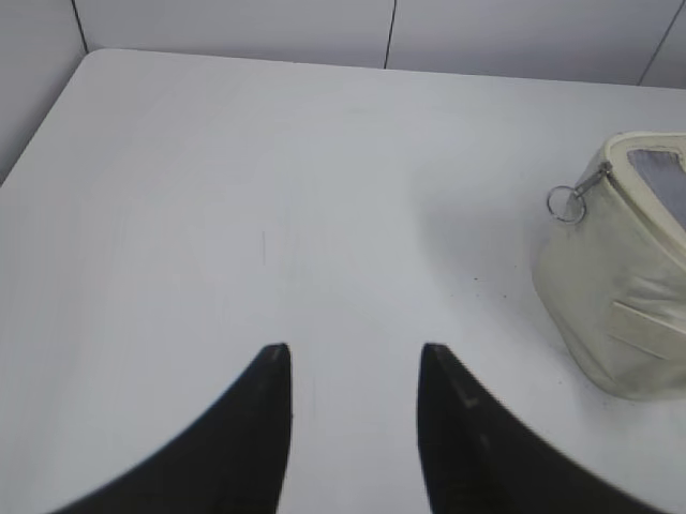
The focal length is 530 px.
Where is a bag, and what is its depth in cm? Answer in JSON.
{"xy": [622, 290], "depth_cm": 35.0}
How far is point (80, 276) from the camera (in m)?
0.424
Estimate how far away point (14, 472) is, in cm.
32.2
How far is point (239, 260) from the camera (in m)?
0.449
